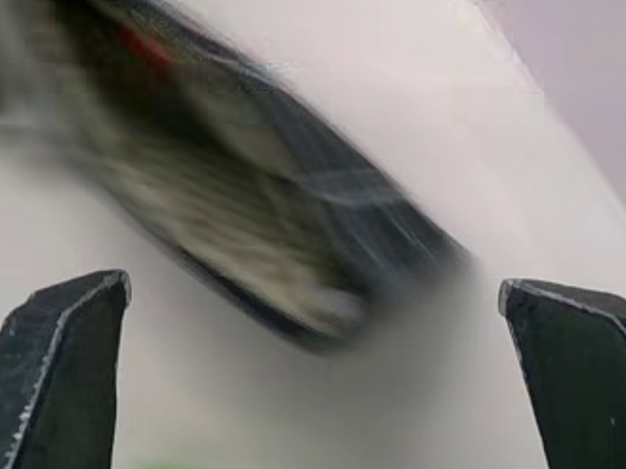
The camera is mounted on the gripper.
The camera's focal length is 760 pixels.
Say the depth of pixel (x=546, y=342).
Approximately 0.095 meters.
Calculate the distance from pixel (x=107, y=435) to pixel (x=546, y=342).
Approximately 0.054 meters.
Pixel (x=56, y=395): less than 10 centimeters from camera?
Yes.
